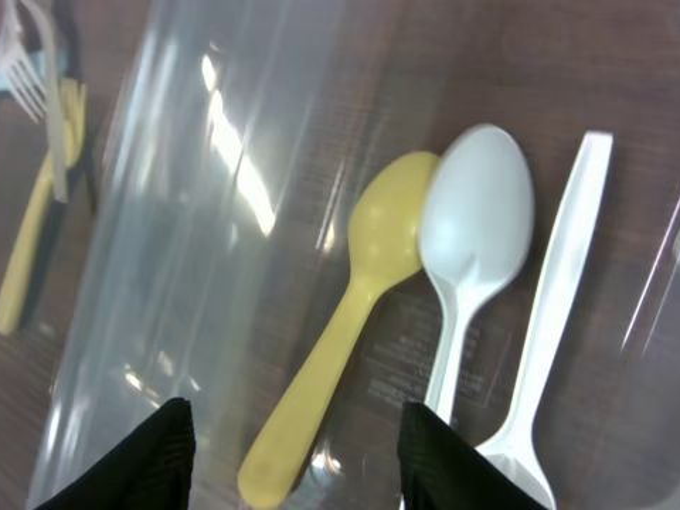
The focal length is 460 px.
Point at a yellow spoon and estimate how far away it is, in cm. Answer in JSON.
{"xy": [383, 228], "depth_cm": 17.7}
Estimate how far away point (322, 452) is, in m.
0.188
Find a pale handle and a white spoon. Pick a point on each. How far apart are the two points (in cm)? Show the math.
Pale handle: pixel (274, 462), depth ≈ 19.1 cm
White spoon: pixel (478, 213), depth ≈ 15.8 cm
Offset in the image plane ≈ 12.4 cm
Depth offset = 19.1 − 15.8 = 3.3 cm
Straight-line distance = √(offset in the image plane² + depth offset²) = √(12.4² + 3.3²) = 12.8 cm
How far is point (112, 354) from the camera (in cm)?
24.4
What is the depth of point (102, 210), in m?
0.252
